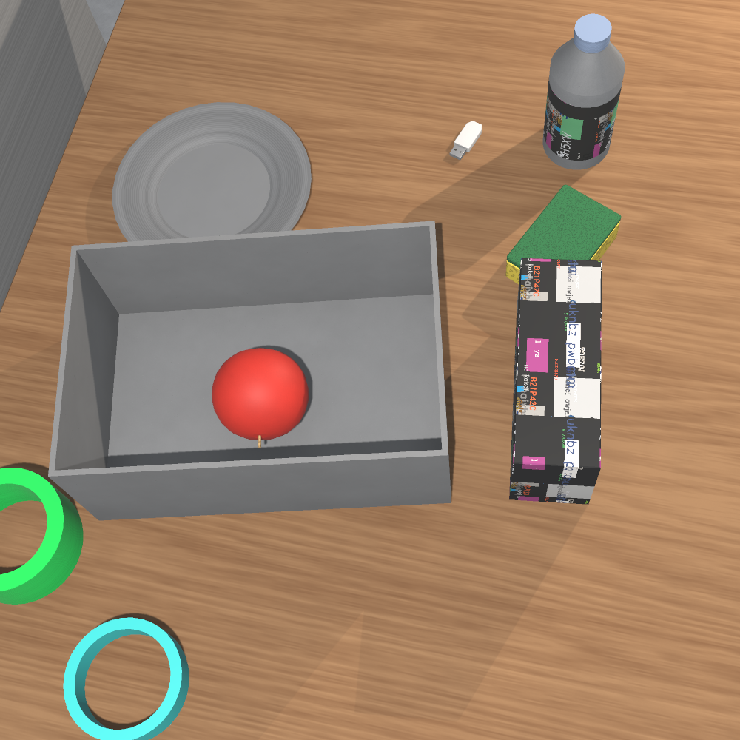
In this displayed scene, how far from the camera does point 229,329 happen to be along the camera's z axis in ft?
3.184

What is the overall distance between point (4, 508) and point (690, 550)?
1.889ft

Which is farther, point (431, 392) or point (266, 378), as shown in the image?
point (431, 392)

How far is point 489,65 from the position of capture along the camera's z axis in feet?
3.507

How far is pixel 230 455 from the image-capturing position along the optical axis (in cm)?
92.1

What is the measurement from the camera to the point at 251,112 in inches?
41.44

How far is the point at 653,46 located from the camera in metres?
1.061

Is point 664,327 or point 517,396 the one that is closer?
point 517,396

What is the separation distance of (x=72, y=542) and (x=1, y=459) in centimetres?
11.8

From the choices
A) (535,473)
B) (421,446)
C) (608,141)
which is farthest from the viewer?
(608,141)

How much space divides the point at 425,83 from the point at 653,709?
622mm

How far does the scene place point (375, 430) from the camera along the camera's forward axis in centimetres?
91.9

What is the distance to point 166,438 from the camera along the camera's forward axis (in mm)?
933

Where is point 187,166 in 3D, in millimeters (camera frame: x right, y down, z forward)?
(-179, -200, 1047)

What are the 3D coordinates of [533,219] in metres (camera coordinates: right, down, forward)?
(0.152, -0.140, 0.993)

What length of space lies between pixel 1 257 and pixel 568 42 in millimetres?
791

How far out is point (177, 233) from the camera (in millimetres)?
1015

